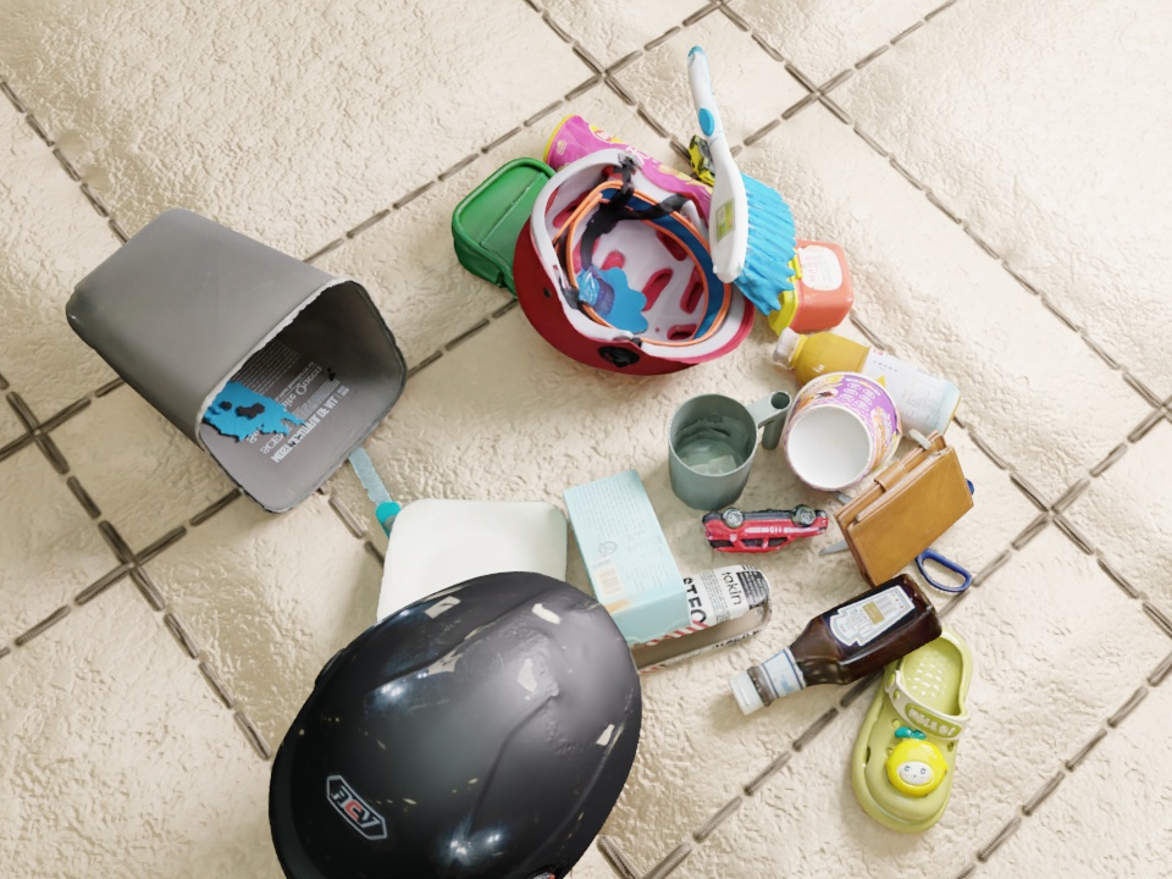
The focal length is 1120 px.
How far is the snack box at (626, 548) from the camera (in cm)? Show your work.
Edges: (600, 478), (656, 638)
Real size parallel to the image plane ≈ 15.4 cm
Apparent size = √((656 − 600)² + (638 − 478)²) = 170 px
Depth = focal length × real size / apparent size = 1120 × 15.4 / 170 = 101.5 cm
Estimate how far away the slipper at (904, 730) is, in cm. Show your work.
Edges: (944, 628), (896, 831)
Real size parallel to the image plane ≈ 18.4 cm
Apparent size = √((944 − 896)² + (831 − 628)²) = 209 px
Depth = focal length × real size / apparent size = 1120 × 18.4 / 209 = 98.6 cm
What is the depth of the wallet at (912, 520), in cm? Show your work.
Edges: (851, 555), (959, 460)
Real size parallel to the image plane ≈ 13.3 cm
Apparent size = √((959 − 851)² + (555 − 460)²) = 144 px
Depth = focal length × real size / apparent size = 1120 × 13.3 / 144 = 103.4 cm
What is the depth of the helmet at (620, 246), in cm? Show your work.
Edges: (521, 307), (754, 307)
Real size parallel to the image plane ≈ 23.1 cm
Apparent size = 754 − 521 = 233 px
Depth = focal length × real size / apparent size = 1120 × 23.1 / 233 = 111.0 cm
